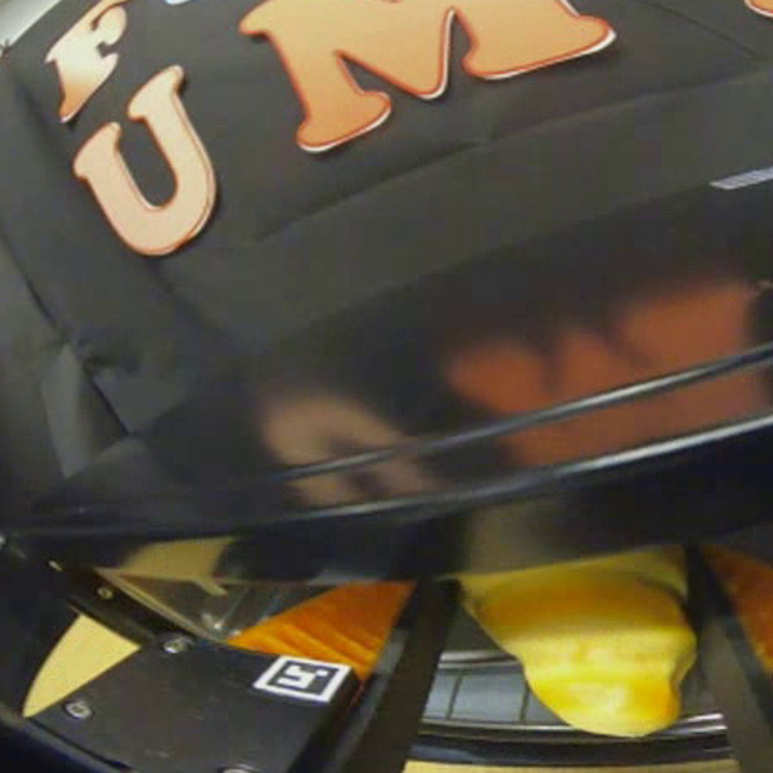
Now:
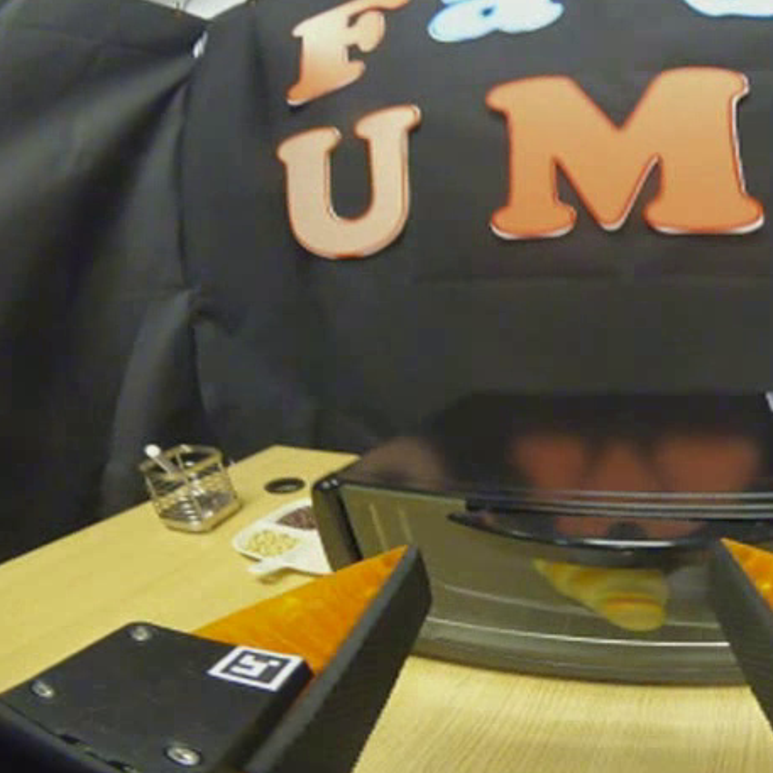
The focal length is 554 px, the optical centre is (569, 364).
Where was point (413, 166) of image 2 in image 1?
[195, 121]
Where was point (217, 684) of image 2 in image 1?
on the gripper
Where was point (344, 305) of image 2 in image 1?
[211, 295]
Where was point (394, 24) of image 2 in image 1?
[134, 9]
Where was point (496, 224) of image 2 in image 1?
[305, 141]
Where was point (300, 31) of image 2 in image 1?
[52, 55]
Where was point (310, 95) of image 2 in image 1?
[78, 104]
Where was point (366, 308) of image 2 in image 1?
[233, 289]
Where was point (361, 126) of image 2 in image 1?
[132, 108]
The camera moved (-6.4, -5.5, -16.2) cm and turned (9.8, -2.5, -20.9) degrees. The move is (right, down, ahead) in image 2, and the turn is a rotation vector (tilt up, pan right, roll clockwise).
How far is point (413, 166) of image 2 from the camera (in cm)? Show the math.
Match in image 1: (195, 121)
Lens distortion: too large to triangulate
Depth ≈ 77.0 cm
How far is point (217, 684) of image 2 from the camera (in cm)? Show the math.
Match in image 1: it moves with the camera, so can't triangulate
Depth ≈ 6.5 cm
